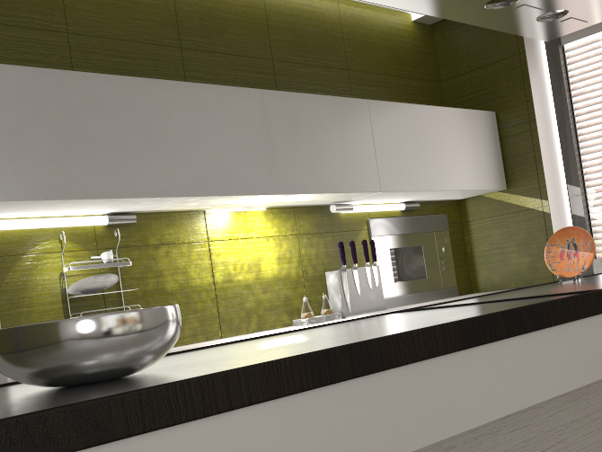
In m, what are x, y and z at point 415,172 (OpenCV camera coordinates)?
(0.55, -0.26, 3.85)

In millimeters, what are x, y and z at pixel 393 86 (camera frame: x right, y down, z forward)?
(500, -754, 4381)

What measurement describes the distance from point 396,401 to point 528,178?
3.25 metres

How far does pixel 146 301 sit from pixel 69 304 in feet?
1.07

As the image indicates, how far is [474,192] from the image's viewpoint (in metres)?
4.33

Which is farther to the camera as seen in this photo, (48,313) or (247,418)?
(48,313)

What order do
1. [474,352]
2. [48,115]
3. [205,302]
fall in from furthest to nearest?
[205,302], [48,115], [474,352]

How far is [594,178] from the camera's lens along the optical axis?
4.24 metres

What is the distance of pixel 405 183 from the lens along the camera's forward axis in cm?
379

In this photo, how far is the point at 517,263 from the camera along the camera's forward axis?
438 centimetres

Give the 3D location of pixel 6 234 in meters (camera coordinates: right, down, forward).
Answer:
(-1.02, 0.03, 2.76)

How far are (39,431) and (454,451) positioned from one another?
1.06 m

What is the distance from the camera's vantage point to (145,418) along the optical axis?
0.96 metres

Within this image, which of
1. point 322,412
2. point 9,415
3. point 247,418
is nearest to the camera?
point 9,415

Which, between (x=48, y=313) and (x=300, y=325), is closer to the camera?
(x=48, y=313)

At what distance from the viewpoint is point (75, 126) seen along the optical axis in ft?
8.68

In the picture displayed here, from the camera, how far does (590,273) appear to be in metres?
4.24

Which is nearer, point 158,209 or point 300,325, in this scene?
point 158,209

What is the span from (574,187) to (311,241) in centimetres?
153

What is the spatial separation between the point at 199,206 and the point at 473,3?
4.50 feet

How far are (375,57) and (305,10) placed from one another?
519mm

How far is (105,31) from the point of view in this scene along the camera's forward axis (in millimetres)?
3180

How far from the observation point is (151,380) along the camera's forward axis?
1138 millimetres
